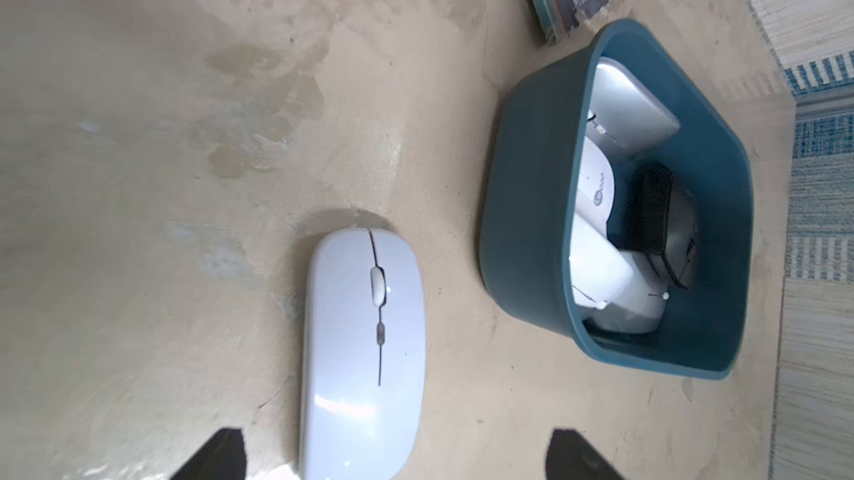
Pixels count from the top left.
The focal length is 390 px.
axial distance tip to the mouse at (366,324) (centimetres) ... 6.2
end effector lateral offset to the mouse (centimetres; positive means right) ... -1.4
